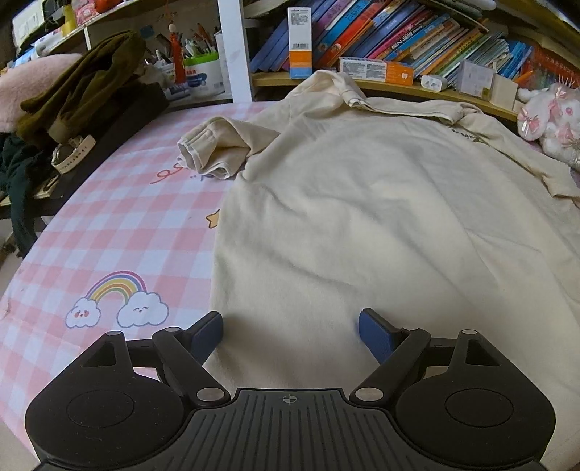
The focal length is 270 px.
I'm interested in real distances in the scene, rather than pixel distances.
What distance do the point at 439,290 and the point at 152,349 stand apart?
171 mm

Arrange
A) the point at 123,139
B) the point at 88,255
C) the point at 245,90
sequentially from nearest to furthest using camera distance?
the point at 88,255, the point at 123,139, the point at 245,90

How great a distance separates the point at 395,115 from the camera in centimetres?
37.4

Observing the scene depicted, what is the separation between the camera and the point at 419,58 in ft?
1.328

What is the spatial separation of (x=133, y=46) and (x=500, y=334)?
57.8 centimetres

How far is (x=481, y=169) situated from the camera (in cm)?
26.9

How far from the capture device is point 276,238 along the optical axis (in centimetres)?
20.4

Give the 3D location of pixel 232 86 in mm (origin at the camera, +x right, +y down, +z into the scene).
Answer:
(-108, -304, 433)

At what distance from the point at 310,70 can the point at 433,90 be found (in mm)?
242

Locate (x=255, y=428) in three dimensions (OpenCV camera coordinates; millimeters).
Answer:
(-8, 38, 48)

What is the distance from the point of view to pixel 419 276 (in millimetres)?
172

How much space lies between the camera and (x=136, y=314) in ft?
0.543

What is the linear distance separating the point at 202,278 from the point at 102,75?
1.266ft

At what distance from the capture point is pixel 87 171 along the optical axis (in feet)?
1.050

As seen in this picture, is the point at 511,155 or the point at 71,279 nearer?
the point at 71,279

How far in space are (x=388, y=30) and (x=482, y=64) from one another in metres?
0.221

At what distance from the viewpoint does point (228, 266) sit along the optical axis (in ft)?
0.618

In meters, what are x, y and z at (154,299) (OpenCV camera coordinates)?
(-0.097, 0.036, 0.174)

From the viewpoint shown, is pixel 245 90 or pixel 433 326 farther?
pixel 245 90

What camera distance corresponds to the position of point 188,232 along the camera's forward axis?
0.217 metres

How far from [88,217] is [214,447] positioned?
0.311 metres

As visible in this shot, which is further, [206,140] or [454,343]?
[206,140]

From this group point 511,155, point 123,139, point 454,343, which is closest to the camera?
point 454,343
